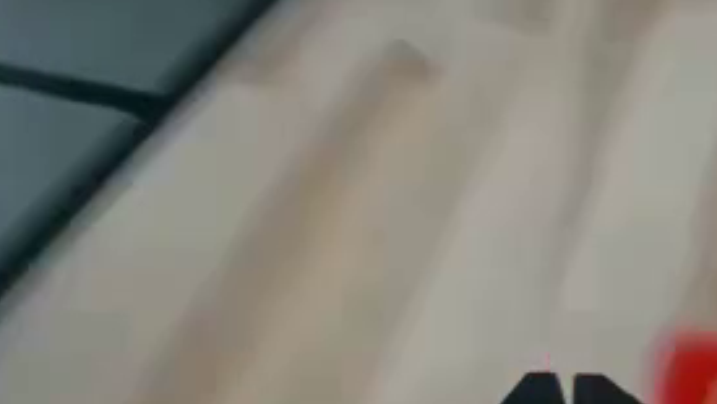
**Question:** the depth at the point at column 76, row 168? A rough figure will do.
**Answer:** 39 centimeters

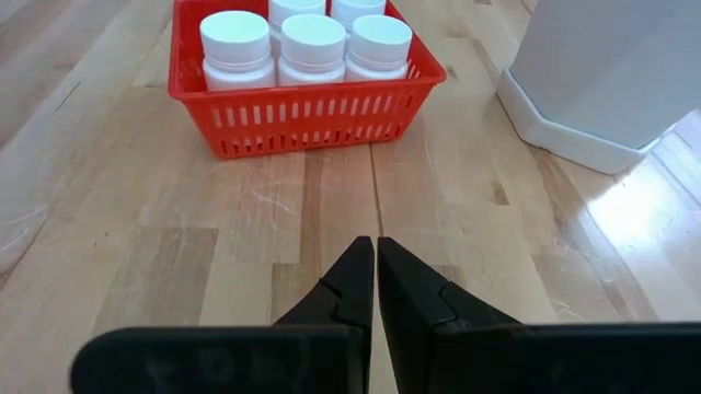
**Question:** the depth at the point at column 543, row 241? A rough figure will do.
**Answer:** 21 centimeters

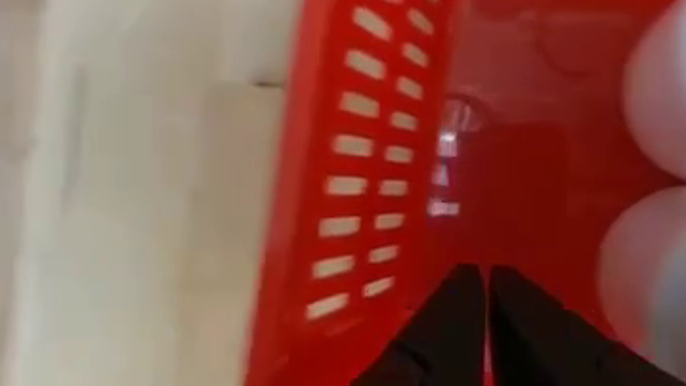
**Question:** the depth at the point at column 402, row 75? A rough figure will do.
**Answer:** 12 centimeters

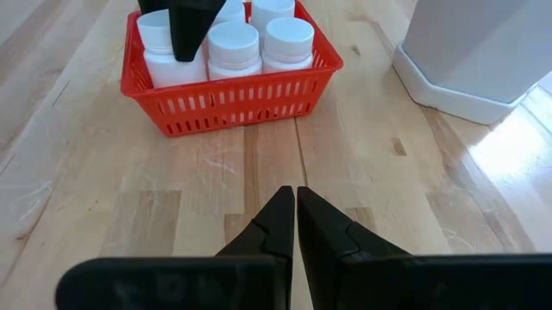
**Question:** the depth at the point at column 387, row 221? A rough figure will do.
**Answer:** 19 centimeters

